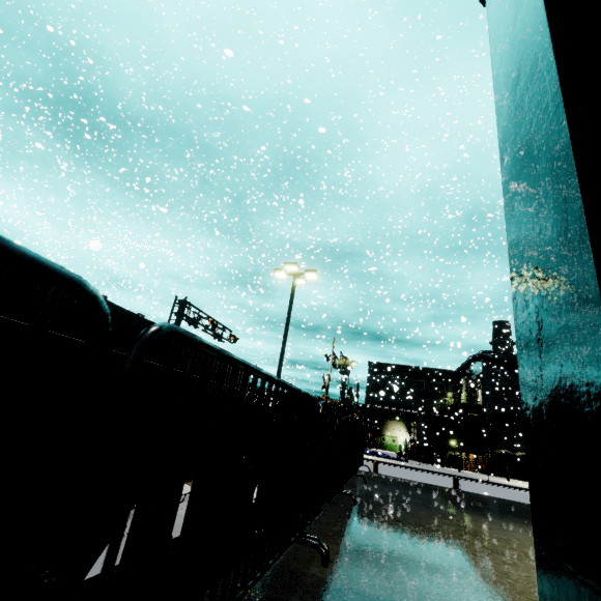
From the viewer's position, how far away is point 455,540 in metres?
3.22

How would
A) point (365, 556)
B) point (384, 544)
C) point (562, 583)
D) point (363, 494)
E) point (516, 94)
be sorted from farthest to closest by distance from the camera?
1. point (363, 494)
2. point (384, 544)
3. point (365, 556)
4. point (516, 94)
5. point (562, 583)

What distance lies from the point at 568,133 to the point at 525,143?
0.57 meters

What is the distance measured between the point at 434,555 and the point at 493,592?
549mm

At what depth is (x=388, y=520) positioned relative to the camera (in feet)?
11.6

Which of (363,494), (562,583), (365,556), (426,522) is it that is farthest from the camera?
(363,494)

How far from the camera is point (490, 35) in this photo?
9.65 ft

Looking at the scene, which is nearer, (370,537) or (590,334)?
(590,334)

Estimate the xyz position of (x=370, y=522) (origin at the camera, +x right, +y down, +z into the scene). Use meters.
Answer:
(0.68, 2.17, 3.33)

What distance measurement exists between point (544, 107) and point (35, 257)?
2317 mm

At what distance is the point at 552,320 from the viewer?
157 cm

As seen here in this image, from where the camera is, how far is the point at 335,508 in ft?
12.1

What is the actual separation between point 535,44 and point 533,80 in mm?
209

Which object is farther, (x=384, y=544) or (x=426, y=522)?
(x=426, y=522)

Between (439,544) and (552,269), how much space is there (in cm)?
269

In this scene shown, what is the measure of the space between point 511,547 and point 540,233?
3.23 m

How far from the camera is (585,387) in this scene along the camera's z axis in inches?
50.6

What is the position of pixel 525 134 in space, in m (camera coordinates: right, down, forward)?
(1.37, -1.02, 1.99)

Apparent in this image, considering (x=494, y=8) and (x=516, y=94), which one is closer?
(x=516, y=94)

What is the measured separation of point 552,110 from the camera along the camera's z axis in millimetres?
1641

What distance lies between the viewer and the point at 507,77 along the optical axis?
2.41 metres

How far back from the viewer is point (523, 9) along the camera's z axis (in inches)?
82.9

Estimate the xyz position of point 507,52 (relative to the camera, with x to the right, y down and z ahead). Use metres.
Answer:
(1.55, -1.86, 2.43)
